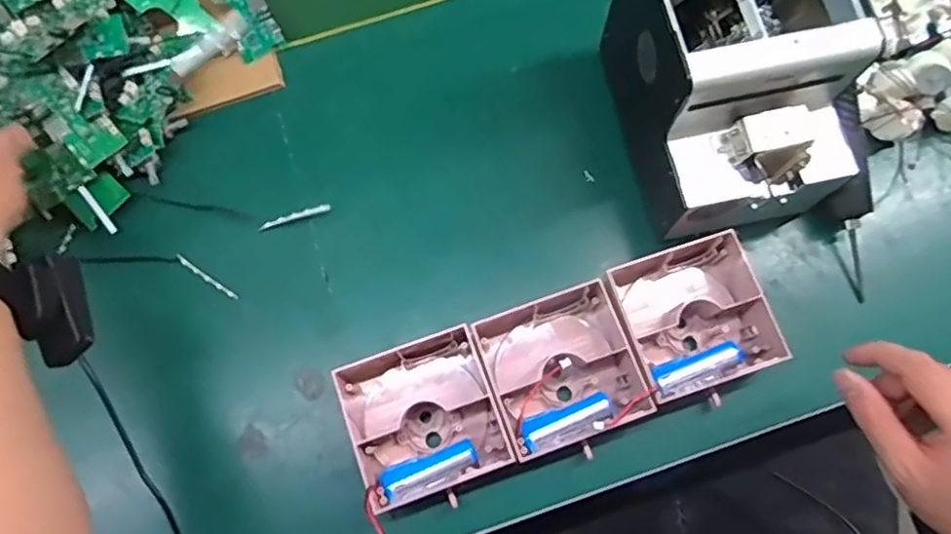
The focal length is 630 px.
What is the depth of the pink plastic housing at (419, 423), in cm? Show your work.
Edge pixels: (397, 346), (455, 507)
Physical size ≈ 12.3 cm
Size in the image = √((455 − 397)² + (507 − 346)²) = 171 px
Depth = focal length × physical size / size in the image = 630 × 12.3 / 171 = 45.3 cm
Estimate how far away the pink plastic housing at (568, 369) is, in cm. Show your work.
Edge pixels: (534, 300), (588, 448)
Physical size ≈ 11.5 cm
Size in the image = √((588 − 534)² + (448 − 300)²) = 158 px
Depth = focal length × physical size / size in the image = 630 × 11.5 / 158 = 45.9 cm
